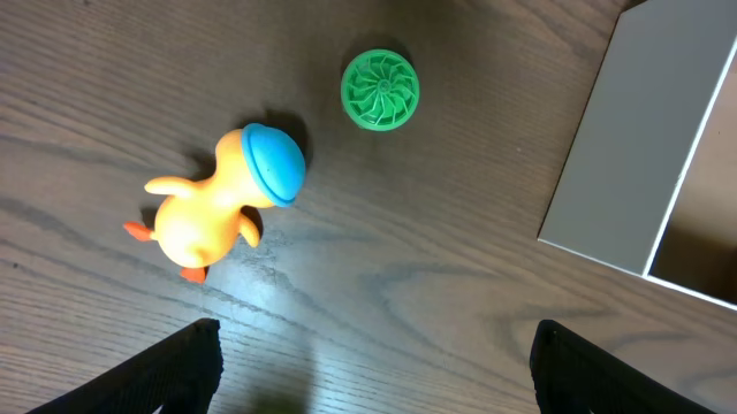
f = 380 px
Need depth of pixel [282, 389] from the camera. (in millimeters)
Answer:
283
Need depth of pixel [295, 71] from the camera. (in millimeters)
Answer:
256
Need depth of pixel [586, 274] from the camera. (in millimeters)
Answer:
309
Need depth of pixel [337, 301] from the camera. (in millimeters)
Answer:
281
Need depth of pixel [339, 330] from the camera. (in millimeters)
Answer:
284
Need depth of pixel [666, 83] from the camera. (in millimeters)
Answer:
223
